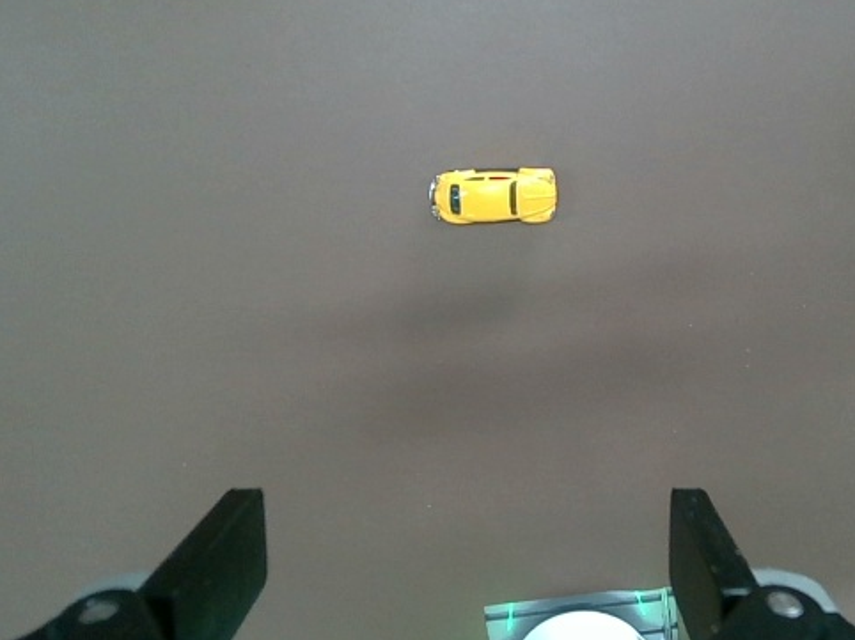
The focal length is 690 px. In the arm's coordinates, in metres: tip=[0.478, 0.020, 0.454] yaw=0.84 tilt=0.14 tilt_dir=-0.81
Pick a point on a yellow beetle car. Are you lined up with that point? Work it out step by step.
Yellow beetle car: at (481, 195)
Going straight down, the gripper lands at: (505, 201)
Error right in the image ~ -0.020 m
Error up in the image ~ 0.005 m
Image right, in the arm's axes = (cos(yaw), sin(yaw)) = (cos(0.84), sin(0.84)) = (0.667, 0.745)
Image up, in the arm's axes = (-sin(yaw), cos(yaw)) = (-0.745, 0.667)
Move = error right * image right + error up * image up = -0.020 * (0.667, 0.745) + 0.005 * (-0.745, 0.667) = (-0.017, -0.012) m
Goal = tip + move = (0.478, 0.020) + (-0.017, -0.012) = (0.461, 0.008) m
Distance to move = sqrt((-0.017)**2 + (-0.012)**2) = 0.021 m
Lined up (within 0.02 m)? 0.021 >= 0.02, so no
